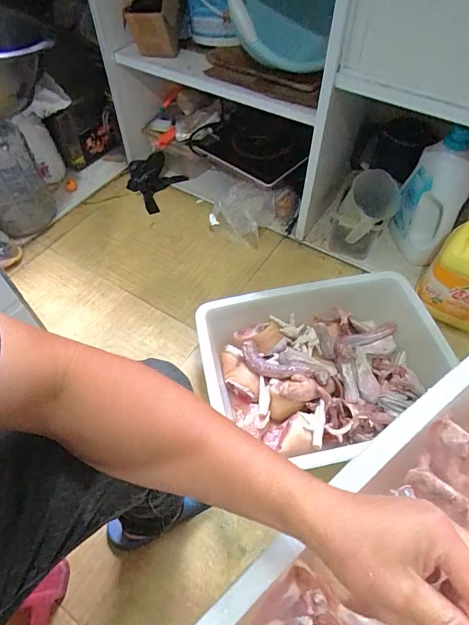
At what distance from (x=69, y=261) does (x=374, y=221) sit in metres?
0.842

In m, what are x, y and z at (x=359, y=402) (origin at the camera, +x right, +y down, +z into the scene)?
(0.266, 0.191, 0.826)

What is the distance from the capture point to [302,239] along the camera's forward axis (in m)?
1.111

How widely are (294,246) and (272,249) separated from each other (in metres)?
0.063

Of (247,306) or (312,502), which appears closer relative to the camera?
(312,502)

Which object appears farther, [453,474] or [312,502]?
[453,474]

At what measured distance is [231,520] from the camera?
0.772 metres

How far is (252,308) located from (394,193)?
1.360 feet

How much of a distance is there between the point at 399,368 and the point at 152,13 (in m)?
0.829

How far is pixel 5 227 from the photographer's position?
1.064 m

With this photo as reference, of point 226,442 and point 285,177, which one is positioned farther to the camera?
point 285,177

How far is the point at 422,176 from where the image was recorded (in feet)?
2.845

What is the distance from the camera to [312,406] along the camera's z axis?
83.6cm

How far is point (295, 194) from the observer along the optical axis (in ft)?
3.503

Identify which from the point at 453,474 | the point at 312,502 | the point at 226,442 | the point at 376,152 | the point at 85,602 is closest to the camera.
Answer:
the point at 312,502

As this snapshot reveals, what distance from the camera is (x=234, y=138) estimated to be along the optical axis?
1.019 m

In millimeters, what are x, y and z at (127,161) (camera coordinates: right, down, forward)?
(-340, -478, 1226)

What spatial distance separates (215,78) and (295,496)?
871mm

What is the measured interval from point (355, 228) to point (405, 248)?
176mm

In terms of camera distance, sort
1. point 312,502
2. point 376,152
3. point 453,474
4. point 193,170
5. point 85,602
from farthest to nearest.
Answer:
1. point 193,170
2. point 376,152
3. point 85,602
4. point 453,474
5. point 312,502

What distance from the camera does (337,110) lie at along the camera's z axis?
2.609 ft

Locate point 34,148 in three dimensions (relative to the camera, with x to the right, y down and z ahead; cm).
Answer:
(-54.6, -44.6, 105.5)

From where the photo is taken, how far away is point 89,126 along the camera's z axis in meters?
1.146
